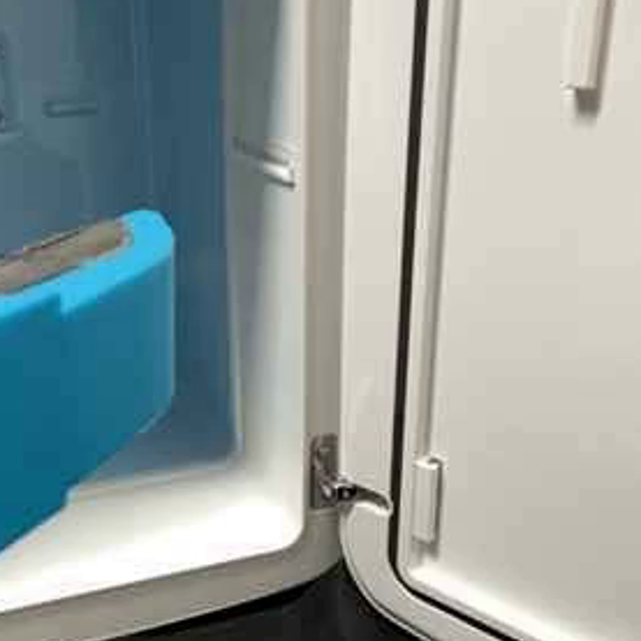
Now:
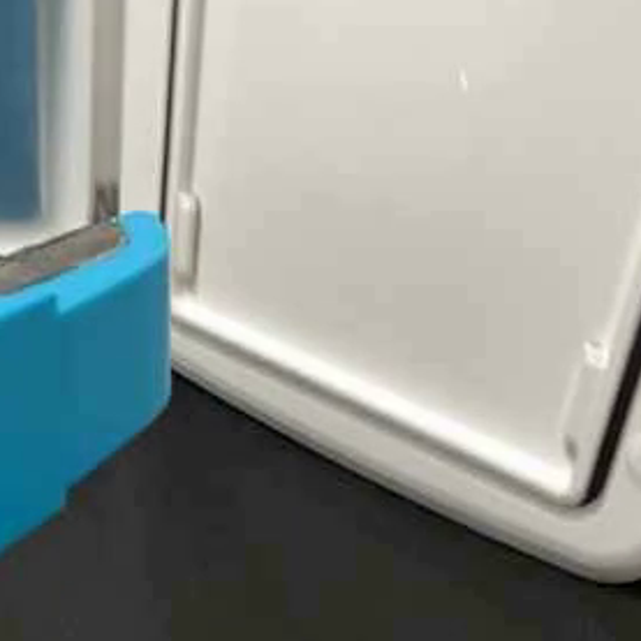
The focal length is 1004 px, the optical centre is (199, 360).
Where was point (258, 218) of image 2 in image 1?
[519, 487]
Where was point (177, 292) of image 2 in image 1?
[415, 557]
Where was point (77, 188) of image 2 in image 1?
[286, 436]
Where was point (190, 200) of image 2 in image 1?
[429, 459]
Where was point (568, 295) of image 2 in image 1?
out of view
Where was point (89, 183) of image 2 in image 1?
[302, 436]
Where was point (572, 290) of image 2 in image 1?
out of view
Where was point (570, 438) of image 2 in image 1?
out of view
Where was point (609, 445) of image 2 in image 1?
out of view
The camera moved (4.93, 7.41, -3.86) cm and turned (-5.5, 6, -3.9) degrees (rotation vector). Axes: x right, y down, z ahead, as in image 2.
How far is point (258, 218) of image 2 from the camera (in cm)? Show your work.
Same point in image 1: (519, 487)
Lens distortion: small
Corrected for the turn = (519, 487) rotated by (5.5, -6, 3.9) degrees = (399, 405)
Disparity in y = 405 - 218 = 187 px
Pixels from centre = 405 - 360 = 45 px
Depth = (focal length · move down - pixels from centre · move ahead) / disparity = (1004 · 7.41 - 45 · (-3.86)) / 187 = (7439.64 - (-173.7)) / 187 = 7613.34 / 187 = 40.7 cm
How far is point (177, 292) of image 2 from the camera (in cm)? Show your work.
Same point in image 1: (415, 557)
Lens distortion: small
Corrected for the turn = (415, 557) rotated by (5.5, -6, 3.9) degrees = (295, 466)
Disparity in y = 466 - 292 = 174 px
Pixels from centre = 466 - 360 = 106 px
Depth = (focal length · move down - pixels from centre · move ahead) / disparity = (1004 · 7.41 - 106 · (-3.86)) / 174 = (7439.64 - (-409.16)) / 174 = 7848.8 / 174 = 45.1 cm
